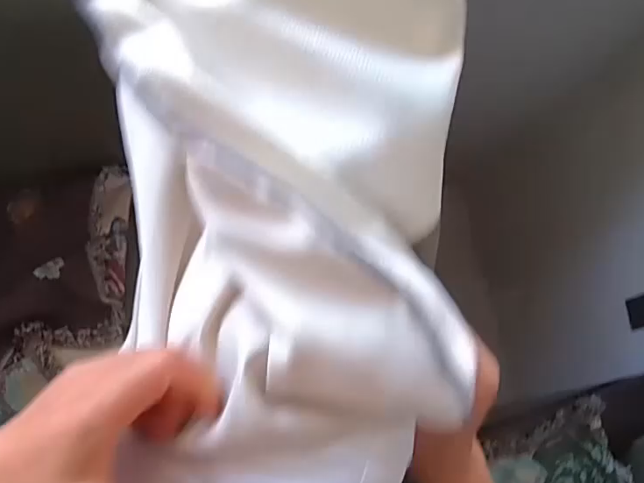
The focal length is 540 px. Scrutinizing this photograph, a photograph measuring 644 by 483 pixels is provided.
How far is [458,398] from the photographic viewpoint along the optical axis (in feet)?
0.70

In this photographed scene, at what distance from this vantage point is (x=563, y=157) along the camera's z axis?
127.7 centimetres

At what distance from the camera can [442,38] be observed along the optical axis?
29.3 cm

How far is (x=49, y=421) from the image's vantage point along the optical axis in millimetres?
201

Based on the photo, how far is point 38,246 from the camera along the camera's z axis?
2.618 feet

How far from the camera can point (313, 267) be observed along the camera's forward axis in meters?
0.21

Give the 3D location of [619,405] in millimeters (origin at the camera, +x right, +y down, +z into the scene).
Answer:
(827, 424, 1258)

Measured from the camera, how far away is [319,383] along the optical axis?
202mm

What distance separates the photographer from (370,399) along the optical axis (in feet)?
0.68

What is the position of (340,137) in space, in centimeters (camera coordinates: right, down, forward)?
(0.9, -4.8, 24.8)

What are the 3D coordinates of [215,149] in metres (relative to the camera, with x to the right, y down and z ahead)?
(-0.045, -0.039, 0.224)

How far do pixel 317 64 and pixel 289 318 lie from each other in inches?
4.83

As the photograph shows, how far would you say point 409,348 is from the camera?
212 millimetres
